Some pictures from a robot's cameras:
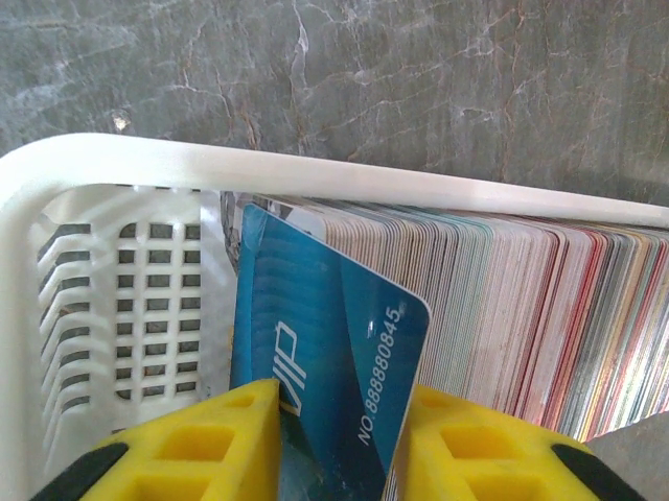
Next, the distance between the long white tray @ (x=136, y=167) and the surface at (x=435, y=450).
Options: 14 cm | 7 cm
7 cm
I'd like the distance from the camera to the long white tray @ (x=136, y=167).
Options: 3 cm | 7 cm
7 cm
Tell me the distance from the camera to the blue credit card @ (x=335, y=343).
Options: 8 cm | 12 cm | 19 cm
8 cm
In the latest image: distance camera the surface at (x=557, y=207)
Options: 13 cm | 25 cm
13 cm
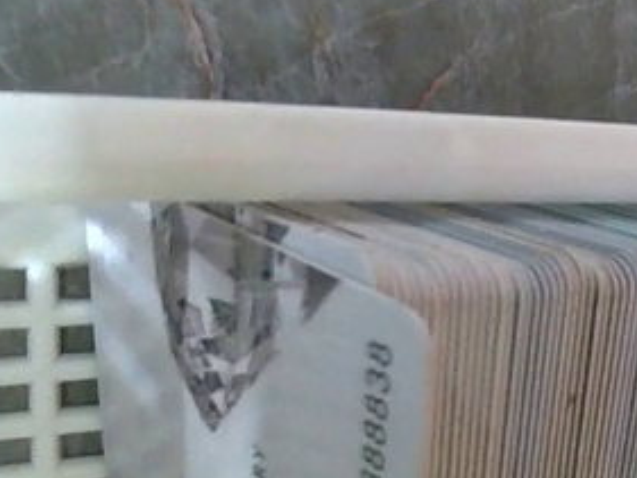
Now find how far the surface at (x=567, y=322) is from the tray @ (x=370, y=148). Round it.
2 cm
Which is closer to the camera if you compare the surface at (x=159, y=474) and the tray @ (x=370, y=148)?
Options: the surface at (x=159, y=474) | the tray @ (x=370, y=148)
the tray @ (x=370, y=148)
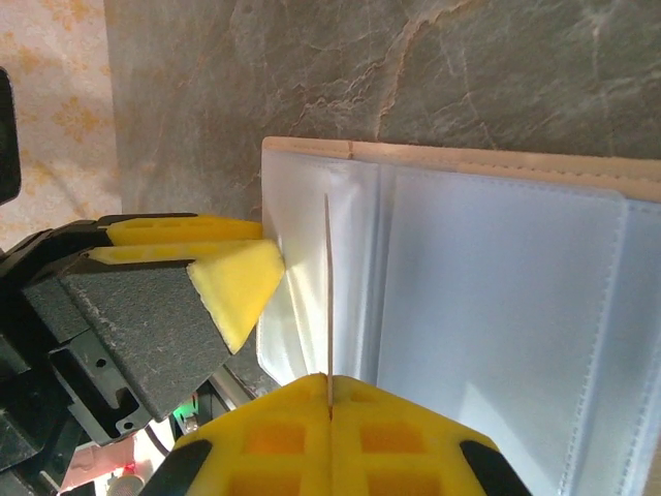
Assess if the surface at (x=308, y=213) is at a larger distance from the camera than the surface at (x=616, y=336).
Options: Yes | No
Yes
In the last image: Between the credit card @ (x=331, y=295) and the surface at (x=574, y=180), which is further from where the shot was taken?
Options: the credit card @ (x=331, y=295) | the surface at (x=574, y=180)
the credit card @ (x=331, y=295)
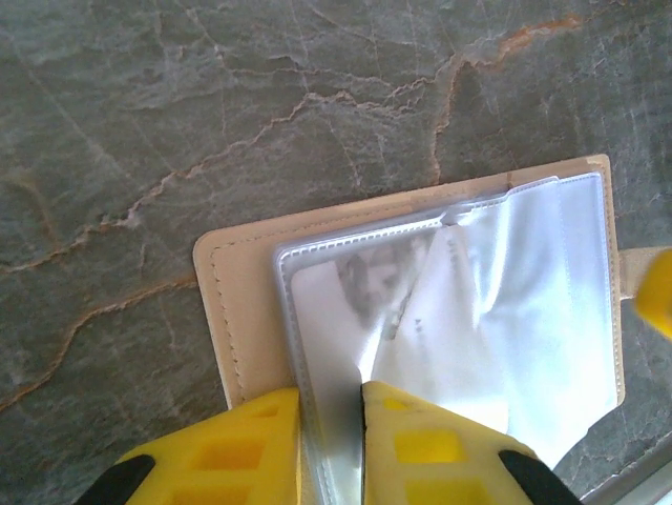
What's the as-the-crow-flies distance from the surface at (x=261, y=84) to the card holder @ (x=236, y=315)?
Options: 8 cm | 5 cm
5 cm
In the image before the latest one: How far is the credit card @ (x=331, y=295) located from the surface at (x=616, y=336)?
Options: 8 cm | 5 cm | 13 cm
8 cm
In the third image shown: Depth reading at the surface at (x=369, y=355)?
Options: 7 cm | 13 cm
13 cm
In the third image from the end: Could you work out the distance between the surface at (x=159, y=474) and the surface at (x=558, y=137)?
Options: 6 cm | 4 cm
6 cm
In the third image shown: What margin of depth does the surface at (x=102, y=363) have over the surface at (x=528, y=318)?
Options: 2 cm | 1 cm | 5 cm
5 cm
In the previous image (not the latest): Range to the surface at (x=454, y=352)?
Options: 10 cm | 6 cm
10 cm
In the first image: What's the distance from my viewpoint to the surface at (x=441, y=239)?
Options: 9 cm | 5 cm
9 cm
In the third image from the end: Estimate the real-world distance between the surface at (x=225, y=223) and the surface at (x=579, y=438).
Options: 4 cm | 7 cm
4 cm
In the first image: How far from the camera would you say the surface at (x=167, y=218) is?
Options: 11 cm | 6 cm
11 cm
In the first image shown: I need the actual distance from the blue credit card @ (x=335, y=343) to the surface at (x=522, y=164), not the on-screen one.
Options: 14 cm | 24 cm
14 cm
